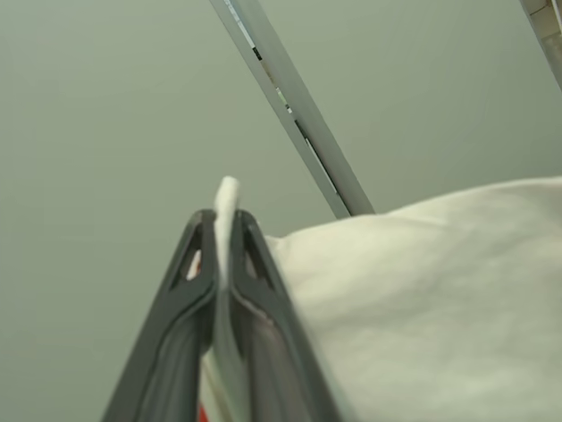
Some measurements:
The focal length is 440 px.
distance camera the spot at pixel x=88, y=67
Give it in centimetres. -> 47.4
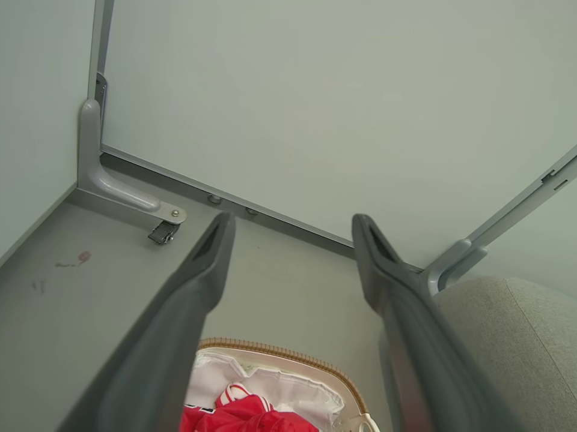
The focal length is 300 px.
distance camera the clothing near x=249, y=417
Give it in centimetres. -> 39.2
